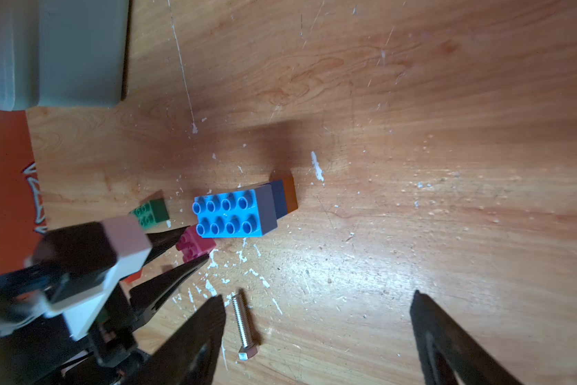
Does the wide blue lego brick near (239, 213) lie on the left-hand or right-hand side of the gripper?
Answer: With the gripper as reference, the wide blue lego brick near (239, 213) sits to the left.
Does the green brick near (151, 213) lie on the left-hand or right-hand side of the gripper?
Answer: With the gripper as reference, the green brick near (151, 213) sits to the left.
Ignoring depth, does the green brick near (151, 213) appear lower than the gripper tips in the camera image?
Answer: No.
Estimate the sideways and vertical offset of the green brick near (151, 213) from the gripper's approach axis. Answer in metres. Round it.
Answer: Aligning the claw with the green brick near (151, 213) in the gripper's frame takes 0.23 m to the left and 0.10 m down.
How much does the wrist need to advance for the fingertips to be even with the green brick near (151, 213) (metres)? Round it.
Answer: Counting only the direction the gripper points, the green brick near (151, 213) is ahead of the jaw tips by 0.20 m.
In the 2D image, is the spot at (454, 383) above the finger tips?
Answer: No.
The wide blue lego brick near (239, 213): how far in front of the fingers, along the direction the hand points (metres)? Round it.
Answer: Only counting the approach direction, the wide blue lego brick near (239, 213) is forward of the fingertip plane by 0.08 m.
